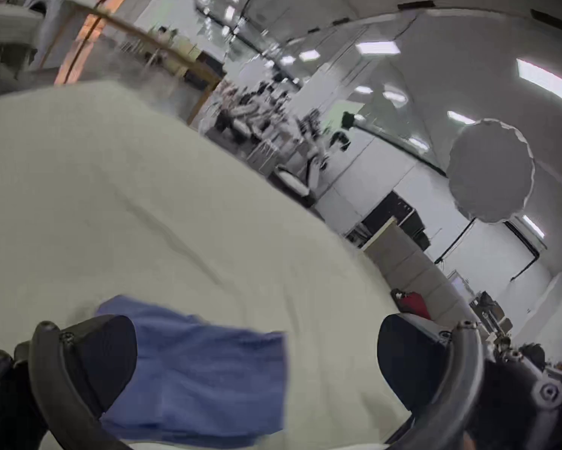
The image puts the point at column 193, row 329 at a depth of 9 in.
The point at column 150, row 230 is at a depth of 12 in.
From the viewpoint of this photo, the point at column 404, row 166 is 113 in away.
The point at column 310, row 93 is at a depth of 208 in.
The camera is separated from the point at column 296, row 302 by 18 in.
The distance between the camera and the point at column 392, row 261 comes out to 57 in.
